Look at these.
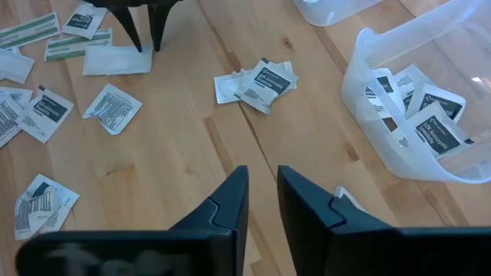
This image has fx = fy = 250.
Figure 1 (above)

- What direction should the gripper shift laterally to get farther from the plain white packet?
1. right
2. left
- 1.
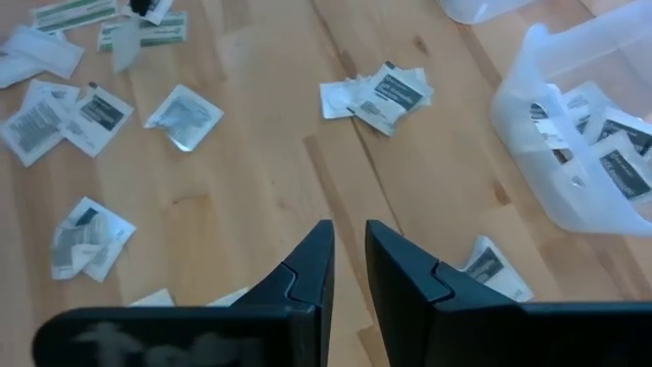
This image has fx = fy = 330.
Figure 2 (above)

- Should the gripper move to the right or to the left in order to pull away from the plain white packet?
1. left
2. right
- 2.
